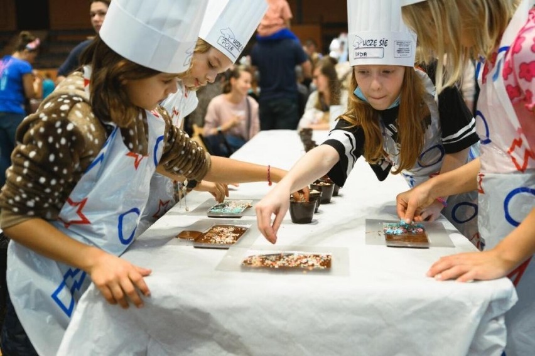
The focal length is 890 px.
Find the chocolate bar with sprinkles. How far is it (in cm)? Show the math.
Location: (289, 261)
Opposite edges: (242, 261), (331, 260)
Span in the image = √((331 - 242)² + (261 - 260)²) = 89 px
Real span ≈ 15.5 cm
Distance = focal length × real span / span in the image = 890 × 15.5 / 89 = 155.0 cm
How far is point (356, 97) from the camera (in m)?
1.864
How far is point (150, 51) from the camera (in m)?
1.542
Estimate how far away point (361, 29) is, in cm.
181.7
